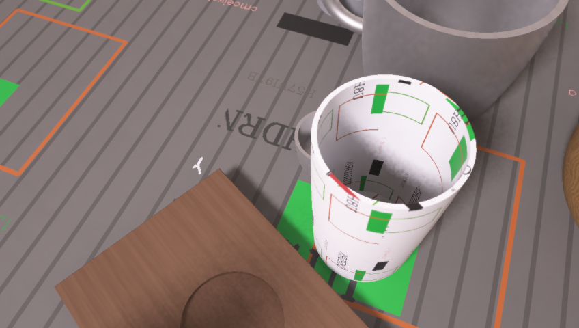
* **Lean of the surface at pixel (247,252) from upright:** 90°
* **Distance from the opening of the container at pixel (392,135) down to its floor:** 8.7 centimeters
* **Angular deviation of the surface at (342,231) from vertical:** 2°
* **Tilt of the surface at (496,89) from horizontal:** 84°
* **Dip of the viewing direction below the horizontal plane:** 59°
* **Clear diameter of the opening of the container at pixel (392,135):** 5.5 centimeters
